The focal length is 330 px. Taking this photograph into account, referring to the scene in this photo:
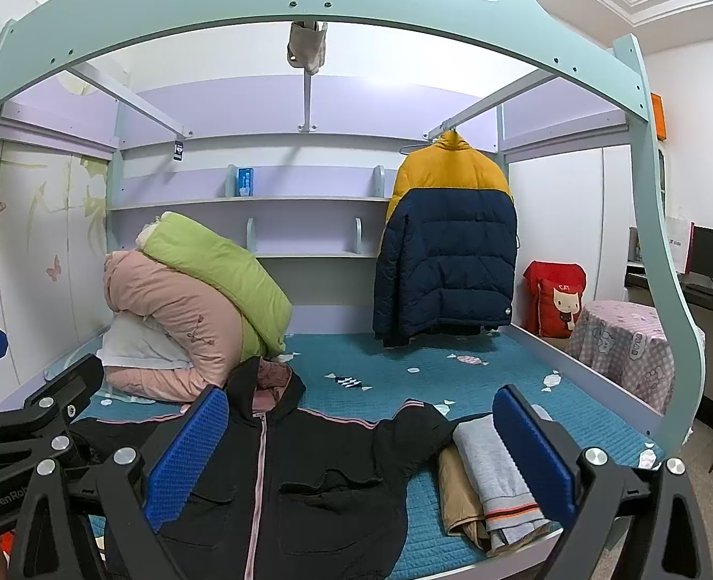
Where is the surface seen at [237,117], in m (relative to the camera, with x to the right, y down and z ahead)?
(-0.542, -0.796, 1.272)

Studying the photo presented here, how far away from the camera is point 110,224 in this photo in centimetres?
122.7

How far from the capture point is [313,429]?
32.52 inches

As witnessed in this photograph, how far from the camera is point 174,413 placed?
826 mm

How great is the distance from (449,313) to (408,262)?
0.943ft

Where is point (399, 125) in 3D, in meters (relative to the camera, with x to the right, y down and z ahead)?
(0.201, -0.774, 1.381)

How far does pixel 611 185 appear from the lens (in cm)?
164.7

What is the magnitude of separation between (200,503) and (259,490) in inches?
5.39

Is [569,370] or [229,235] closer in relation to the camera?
[569,370]

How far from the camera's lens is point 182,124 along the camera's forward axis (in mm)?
1224

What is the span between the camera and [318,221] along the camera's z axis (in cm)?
144.2

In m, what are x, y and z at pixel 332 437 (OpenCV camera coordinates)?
(-0.064, 0.390, 0.795)

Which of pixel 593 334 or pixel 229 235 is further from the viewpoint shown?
pixel 229 235

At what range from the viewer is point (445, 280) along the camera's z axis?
4.148 feet

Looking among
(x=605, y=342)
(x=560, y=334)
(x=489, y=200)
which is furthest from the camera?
(x=560, y=334)

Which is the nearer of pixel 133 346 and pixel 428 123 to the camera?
pixel 133 346

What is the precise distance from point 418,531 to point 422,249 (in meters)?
0.95

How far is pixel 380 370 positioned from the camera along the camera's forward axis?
4.007ft

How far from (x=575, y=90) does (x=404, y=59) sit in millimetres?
837

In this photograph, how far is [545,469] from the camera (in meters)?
0.07

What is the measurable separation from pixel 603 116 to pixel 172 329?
5.143 feet

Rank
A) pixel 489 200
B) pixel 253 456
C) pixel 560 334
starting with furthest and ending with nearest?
pixel 560 334, pixel 489 200, pixel 253 456

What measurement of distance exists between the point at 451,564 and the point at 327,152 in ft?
5.00
